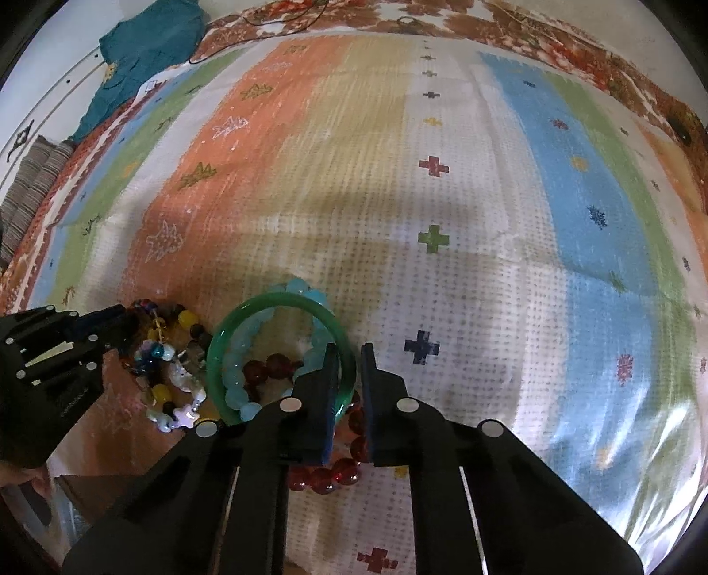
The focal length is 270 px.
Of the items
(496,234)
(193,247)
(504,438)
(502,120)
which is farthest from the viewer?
(502,120)

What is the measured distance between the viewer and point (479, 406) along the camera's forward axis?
111 mm

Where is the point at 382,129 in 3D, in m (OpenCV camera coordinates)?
(0.022, -0.123, 0.184)

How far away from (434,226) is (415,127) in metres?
0.099

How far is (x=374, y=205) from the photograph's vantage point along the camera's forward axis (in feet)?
0.508

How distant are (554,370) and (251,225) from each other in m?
0.198

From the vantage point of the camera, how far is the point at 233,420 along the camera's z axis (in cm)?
10.8

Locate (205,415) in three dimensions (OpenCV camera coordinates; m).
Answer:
(-0.082, 0.069, 0.123)

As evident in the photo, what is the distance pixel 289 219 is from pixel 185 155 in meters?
0.162

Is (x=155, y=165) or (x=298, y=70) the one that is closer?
(x=155, y=165)

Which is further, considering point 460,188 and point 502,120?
point 502,120

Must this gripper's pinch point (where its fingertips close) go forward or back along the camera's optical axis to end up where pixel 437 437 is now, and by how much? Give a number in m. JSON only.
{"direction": "back", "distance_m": 0.067}

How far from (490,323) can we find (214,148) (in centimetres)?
25.9

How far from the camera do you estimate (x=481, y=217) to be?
14.5 cm

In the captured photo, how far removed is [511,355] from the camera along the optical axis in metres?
0.116

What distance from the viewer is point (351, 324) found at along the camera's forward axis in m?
0.132

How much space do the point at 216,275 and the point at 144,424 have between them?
11.3 centimetres

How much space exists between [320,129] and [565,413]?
0.847ft

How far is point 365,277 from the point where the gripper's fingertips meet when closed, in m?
0.044

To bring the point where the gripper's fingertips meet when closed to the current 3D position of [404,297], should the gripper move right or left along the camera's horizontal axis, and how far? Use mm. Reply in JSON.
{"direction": "right", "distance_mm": 24}

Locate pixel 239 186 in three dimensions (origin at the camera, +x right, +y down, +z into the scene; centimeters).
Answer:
(-8.4, -7.6, 17.7)

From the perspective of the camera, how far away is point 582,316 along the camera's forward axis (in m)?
0.118

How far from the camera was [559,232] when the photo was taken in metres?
0.138

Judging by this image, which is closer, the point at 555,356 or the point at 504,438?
the point at 504,438

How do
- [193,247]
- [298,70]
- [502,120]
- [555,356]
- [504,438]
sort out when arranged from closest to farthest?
[504,438] < [555,356] < [193,247] < [502,120] < [298,70]

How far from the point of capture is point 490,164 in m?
0.162

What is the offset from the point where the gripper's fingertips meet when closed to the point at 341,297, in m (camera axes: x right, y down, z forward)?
(-0.007, -0.033, 0.008)
